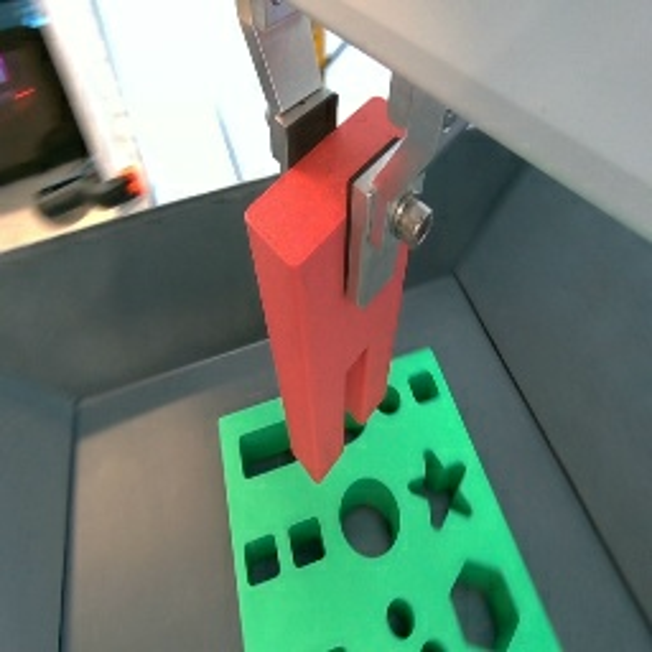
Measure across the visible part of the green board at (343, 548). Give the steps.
Actual size ~ 23.0 cm
Edge pixels: (237, 584), (495, 497)
Size in the image = sqrt((495 - 237)**2 + (584 - 497)**2) = 272 px
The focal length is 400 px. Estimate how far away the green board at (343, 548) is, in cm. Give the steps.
Depth = focal length * actual size / size in the image = 400 * 23.0 / 272 = 33.8 cm
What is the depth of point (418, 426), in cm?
38.6
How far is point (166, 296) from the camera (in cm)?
43.4
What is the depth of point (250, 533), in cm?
34.1
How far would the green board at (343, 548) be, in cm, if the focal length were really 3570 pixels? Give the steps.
Depth = focal length * actual size / size in the image = 3570 * 23.0 / 272 = 301.9 cm
